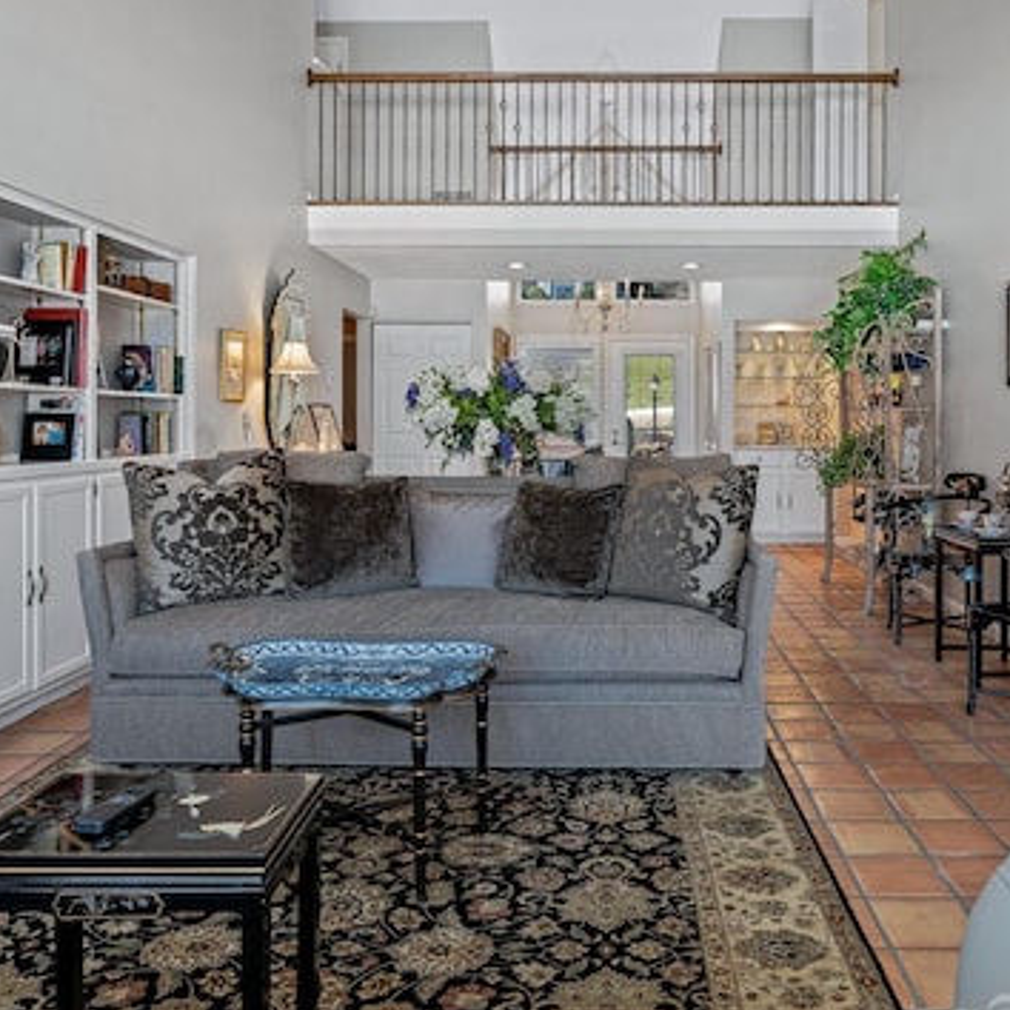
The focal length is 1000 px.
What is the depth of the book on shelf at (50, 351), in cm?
420.7
